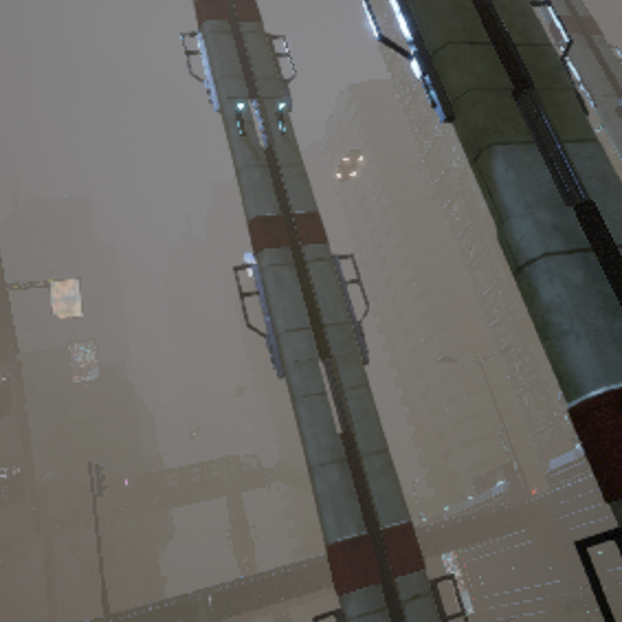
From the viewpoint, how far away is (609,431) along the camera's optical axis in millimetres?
7841

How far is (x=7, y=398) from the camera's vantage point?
242ft

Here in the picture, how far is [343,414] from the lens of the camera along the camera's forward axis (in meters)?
18.4

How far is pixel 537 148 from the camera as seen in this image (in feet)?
31.0

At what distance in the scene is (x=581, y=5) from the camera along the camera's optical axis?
29.5 metres

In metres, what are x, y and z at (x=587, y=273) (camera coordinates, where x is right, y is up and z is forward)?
(3.49, 0.51, 8.62)

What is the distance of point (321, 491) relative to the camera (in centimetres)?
1758

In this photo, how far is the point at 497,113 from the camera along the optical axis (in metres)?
9.54

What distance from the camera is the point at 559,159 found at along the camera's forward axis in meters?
9.35

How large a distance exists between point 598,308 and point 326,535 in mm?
10790

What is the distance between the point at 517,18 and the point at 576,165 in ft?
9.33

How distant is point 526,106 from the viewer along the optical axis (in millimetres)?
9833

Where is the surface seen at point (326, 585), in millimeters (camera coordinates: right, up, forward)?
(1287, -18633, 51082)

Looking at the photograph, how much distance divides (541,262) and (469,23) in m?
4.13

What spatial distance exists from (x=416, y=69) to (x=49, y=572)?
85.4 meters

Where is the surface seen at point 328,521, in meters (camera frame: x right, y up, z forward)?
(0.49, -4.88, 17.33)

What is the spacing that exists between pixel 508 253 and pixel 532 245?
41cm

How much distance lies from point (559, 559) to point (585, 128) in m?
52.4
